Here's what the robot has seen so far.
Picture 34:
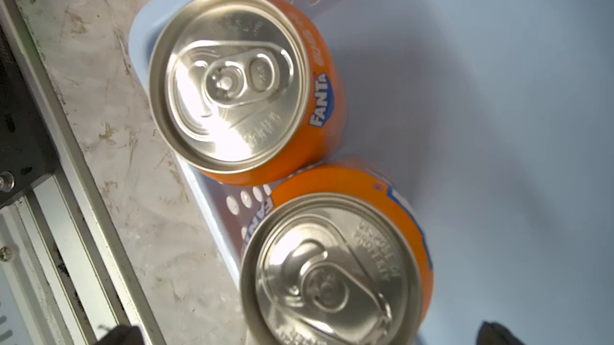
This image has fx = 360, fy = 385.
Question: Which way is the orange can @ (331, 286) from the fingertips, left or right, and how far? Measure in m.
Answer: right by 0.006

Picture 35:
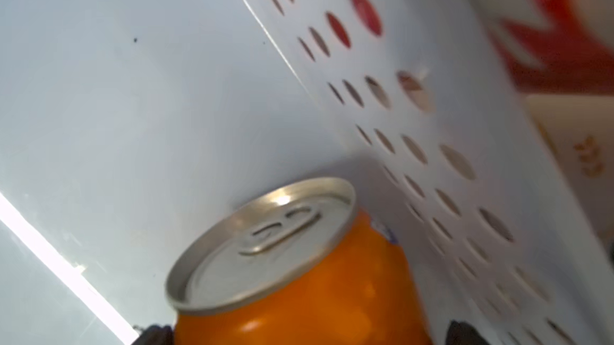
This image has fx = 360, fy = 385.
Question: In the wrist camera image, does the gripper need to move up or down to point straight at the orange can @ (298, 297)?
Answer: up

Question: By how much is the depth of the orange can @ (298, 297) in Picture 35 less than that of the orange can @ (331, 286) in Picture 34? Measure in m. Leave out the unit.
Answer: 0.034

